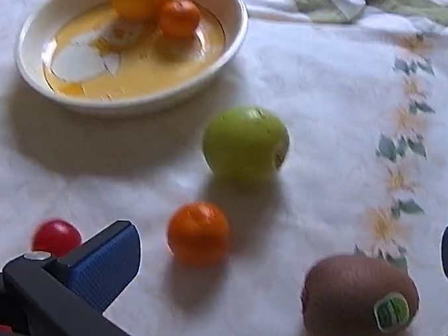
What's the orange located at <198, 230>'s width? Report lengths in cm. Just the number.
3.5
what depth is the brown kiwi at
Report lengths in cm. Just the number.
22.6
